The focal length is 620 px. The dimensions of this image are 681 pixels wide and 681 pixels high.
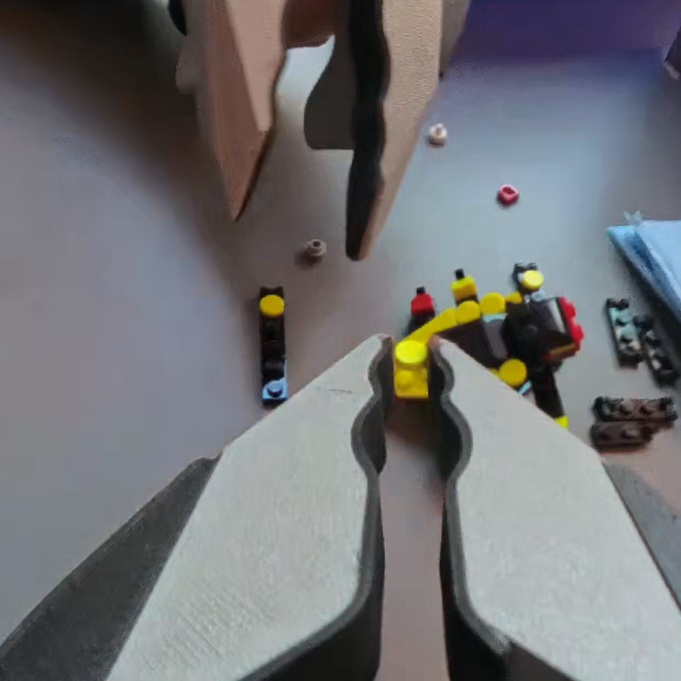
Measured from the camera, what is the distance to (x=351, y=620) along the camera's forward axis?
0.07m

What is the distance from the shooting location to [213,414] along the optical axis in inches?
7.98

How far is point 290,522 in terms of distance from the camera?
8.4 centimetres

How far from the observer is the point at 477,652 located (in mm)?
66

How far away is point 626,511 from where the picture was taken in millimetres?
81

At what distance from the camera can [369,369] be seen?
0.12m

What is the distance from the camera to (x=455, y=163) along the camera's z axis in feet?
0.92

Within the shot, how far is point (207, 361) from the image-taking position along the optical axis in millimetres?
215

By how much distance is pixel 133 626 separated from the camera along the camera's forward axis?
0.07 metres
